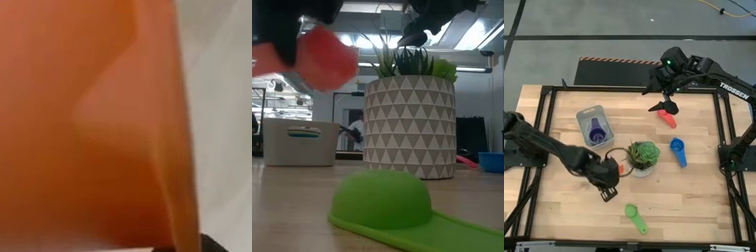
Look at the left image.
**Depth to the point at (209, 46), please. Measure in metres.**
0.231 m

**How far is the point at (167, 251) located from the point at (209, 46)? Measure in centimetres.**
15.8 cm

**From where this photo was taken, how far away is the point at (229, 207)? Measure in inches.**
9.4 in

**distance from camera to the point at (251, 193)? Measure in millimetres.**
243 mm

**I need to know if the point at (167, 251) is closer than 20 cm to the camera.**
yes

